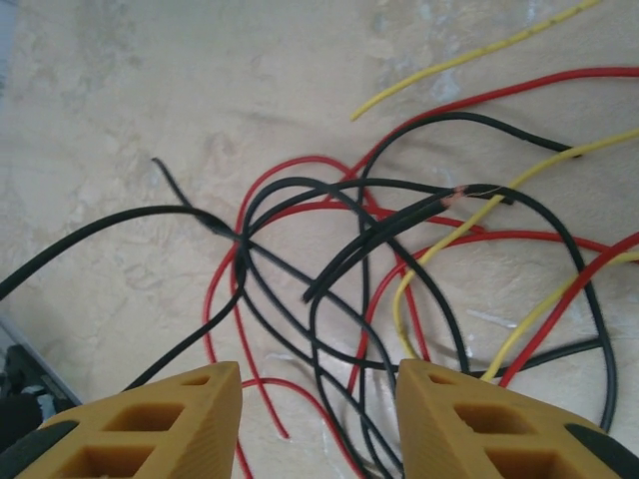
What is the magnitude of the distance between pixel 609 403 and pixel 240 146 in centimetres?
22.5

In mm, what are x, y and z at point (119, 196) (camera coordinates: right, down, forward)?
(-165, -34, 327)

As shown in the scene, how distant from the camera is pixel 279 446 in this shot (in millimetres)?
228

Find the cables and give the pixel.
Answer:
(332, 264)

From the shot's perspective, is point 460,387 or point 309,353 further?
point 309,353

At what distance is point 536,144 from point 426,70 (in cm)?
6.2

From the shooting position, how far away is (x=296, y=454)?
0.222 m

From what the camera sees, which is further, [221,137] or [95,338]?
[95,338]

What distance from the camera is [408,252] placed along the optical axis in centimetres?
18.9

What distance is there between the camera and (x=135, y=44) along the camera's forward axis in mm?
321

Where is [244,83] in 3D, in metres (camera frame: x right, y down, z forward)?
(-0.047, -0.099, 0.252)

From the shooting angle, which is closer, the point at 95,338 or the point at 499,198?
the point at 499,198

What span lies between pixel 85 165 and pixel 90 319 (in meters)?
0.141

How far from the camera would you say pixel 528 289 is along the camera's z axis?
16.0cm

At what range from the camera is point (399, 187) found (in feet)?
0.618

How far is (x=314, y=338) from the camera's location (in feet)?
0.692

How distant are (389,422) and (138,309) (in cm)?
21.4

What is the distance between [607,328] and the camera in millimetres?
145
